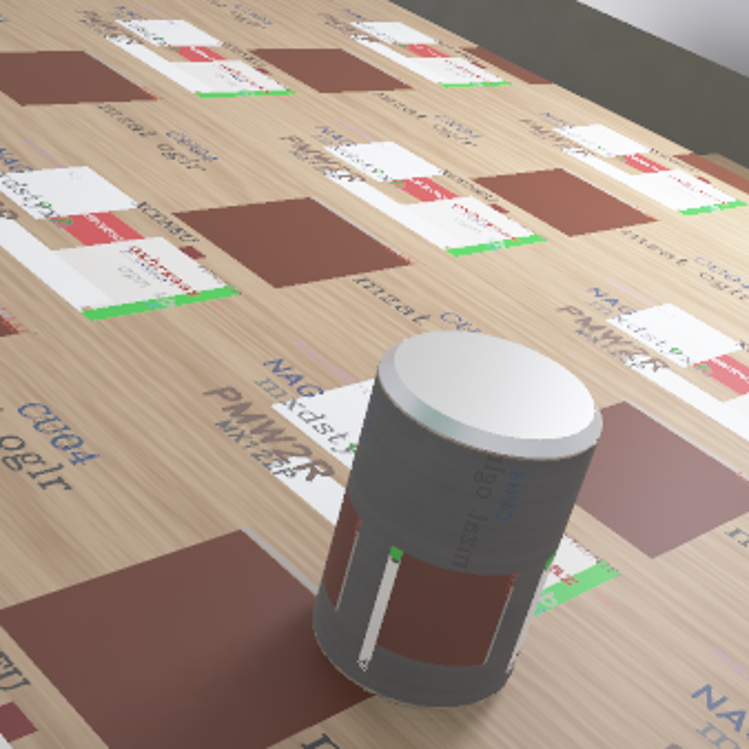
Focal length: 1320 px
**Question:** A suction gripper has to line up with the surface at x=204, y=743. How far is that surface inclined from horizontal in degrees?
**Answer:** 0 deg

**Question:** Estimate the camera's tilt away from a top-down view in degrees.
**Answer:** 62 deg

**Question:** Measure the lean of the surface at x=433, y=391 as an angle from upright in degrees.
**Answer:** 89 deg

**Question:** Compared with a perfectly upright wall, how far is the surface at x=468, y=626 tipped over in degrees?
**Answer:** 0 deg

